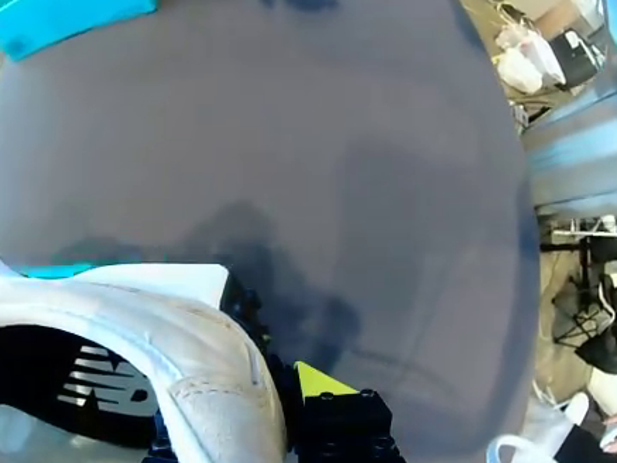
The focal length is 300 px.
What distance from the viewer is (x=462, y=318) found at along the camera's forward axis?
1.280 ft

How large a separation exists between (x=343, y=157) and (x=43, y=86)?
0.484 m

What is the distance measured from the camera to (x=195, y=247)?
1.061 ft

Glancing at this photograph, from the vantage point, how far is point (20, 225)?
0.269 meters

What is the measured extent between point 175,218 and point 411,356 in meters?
0.354

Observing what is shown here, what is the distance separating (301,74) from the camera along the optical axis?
37.2 cm

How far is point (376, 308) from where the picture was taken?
14.25 inches

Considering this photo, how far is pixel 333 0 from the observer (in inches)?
15.82

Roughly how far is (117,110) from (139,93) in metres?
0.037

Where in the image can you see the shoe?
(81, 329)

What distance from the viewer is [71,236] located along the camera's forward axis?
289mm

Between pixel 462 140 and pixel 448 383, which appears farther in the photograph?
pixel 462 140

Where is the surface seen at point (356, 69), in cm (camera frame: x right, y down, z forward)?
(7.6, -23.8, 39.1)

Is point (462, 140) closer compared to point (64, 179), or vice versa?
point (64, 179)

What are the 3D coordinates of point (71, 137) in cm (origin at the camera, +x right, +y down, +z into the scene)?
(-31.7, -13.6, 29.7)

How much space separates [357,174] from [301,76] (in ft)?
0.510

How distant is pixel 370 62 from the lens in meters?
0.398

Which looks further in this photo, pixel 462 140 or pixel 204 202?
pixel 462 140
